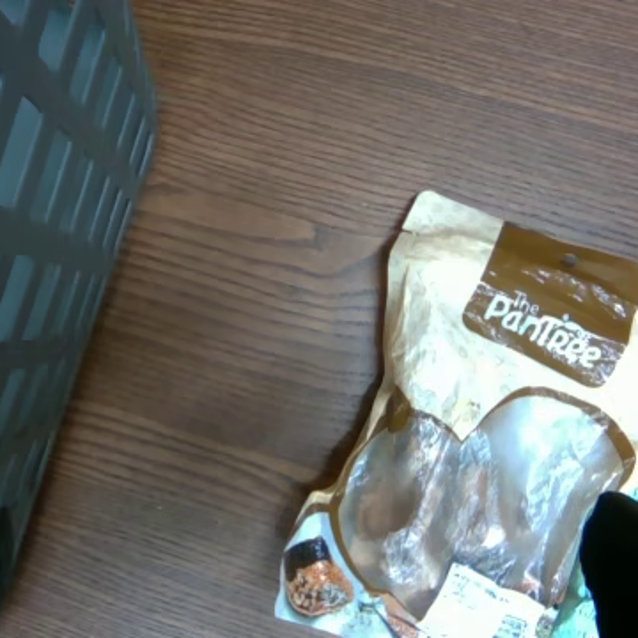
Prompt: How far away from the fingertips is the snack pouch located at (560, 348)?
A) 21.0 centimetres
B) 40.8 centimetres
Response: A)

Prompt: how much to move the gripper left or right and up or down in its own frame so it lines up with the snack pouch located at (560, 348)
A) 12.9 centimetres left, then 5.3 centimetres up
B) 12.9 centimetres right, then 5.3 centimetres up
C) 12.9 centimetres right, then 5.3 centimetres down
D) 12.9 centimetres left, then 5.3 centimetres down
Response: C)

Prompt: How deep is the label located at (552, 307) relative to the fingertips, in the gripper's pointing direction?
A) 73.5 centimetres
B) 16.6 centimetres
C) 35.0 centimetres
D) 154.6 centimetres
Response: B)

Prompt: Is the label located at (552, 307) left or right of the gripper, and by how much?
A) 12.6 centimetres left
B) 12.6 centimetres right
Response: B)

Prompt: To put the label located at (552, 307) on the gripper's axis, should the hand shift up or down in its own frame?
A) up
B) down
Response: B)

